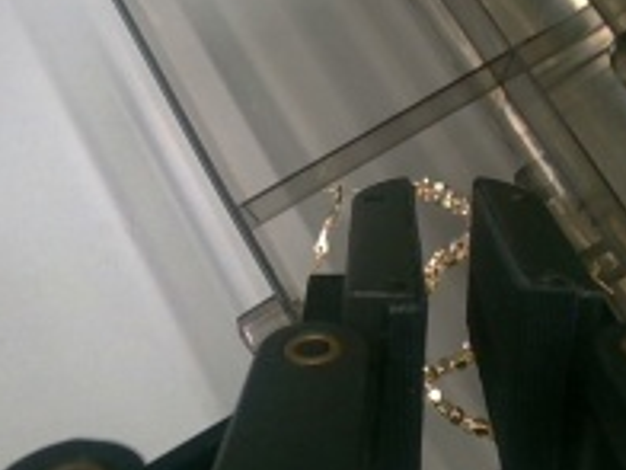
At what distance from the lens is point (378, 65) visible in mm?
198

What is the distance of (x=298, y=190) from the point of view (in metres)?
0.19

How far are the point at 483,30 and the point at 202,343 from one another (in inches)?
4.17

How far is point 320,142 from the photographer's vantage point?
7.64 inches

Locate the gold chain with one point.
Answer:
(432, 375)

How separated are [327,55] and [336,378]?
149 mm

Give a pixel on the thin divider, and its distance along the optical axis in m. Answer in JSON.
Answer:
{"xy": [394, 135], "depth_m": 0.193}

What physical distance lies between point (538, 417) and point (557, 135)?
0.10m

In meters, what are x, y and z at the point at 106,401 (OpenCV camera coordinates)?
(-0.051, 0.042, 0.182)

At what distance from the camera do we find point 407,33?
0.20m

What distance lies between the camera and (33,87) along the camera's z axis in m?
0.20

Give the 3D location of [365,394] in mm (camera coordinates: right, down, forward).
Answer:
(5, 15, 64)

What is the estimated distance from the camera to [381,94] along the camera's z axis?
0.20 meters

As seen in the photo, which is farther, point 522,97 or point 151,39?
point 151,39

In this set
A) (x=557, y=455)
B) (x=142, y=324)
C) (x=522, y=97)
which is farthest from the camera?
(x=142, y=324)

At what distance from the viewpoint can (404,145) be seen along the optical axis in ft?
0.63

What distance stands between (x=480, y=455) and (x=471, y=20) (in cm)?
10.8

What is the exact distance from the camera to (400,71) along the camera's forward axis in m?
0.20

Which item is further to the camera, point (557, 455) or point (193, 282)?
point (193, 282)
